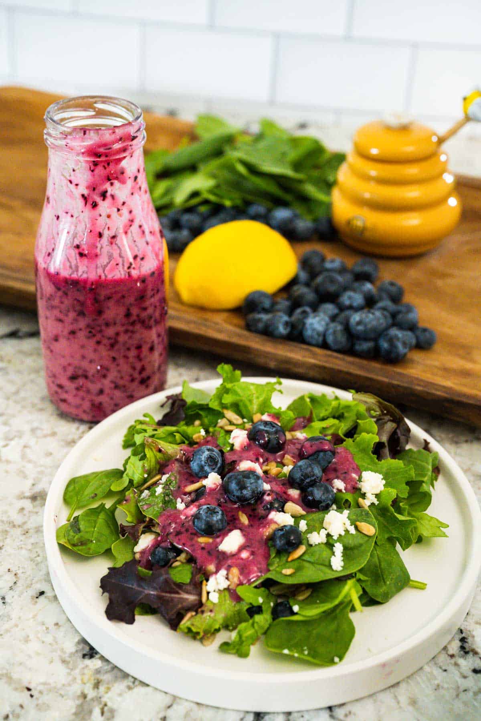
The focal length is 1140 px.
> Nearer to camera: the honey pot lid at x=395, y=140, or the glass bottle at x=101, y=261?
the glass bottle
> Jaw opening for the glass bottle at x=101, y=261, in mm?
67 mm
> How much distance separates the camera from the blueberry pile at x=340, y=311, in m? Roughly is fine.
0.69 m
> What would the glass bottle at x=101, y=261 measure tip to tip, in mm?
166 mm
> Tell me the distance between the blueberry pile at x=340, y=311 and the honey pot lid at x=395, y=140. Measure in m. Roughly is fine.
0.14 m
